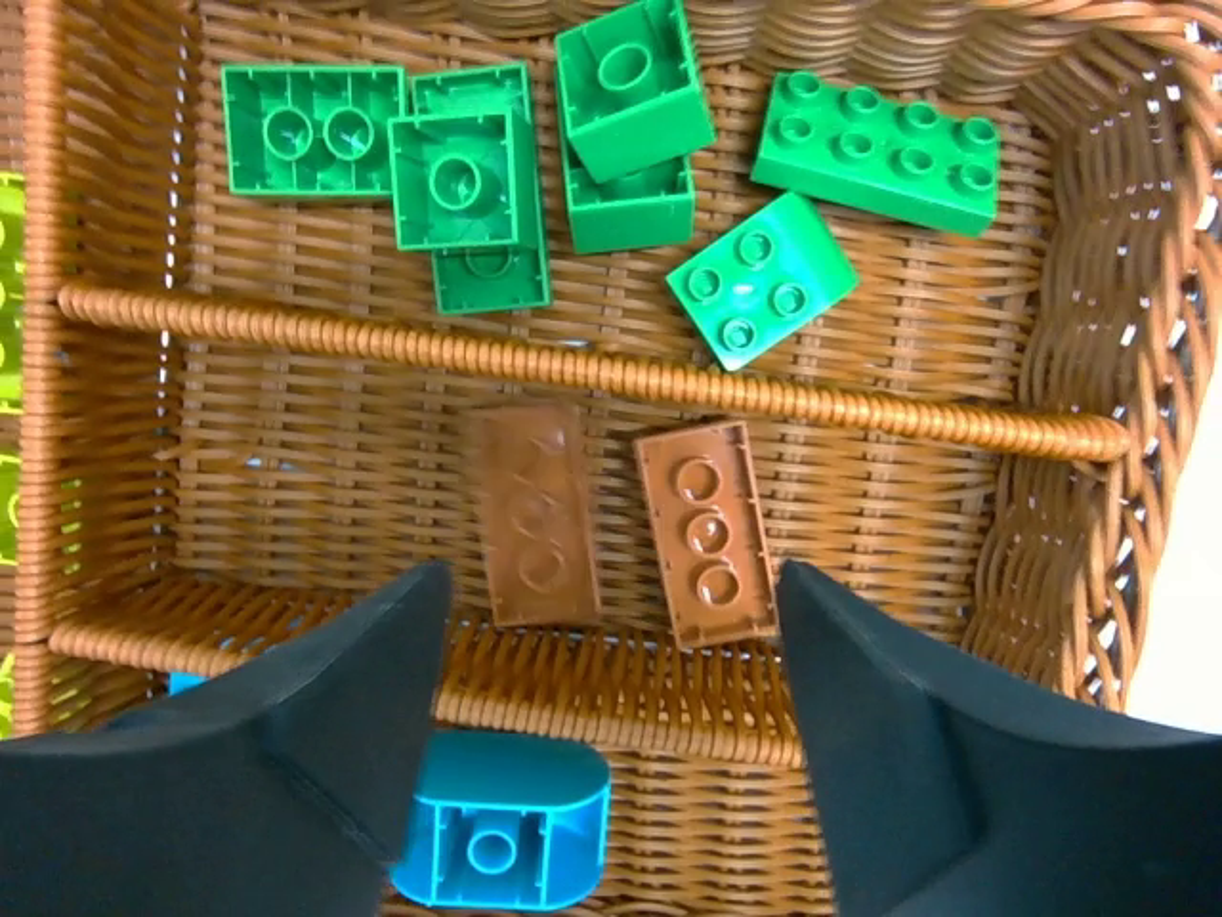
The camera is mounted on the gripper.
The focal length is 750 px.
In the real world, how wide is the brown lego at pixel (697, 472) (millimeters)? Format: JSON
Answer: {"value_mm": 32}
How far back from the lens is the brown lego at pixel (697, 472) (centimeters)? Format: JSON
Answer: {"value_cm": 22}
